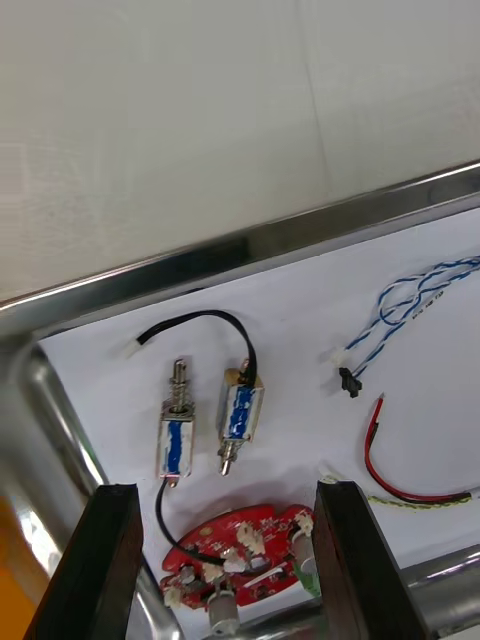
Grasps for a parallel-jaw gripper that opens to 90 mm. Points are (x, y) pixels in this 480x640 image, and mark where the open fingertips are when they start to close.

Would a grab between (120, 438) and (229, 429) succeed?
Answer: No

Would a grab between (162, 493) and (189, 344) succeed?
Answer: Yes

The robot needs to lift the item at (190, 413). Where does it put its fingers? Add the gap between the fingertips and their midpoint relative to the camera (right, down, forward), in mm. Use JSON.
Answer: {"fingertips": [[152, 494], [199, 344]], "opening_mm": 82, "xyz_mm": [-26, 52, 180]}

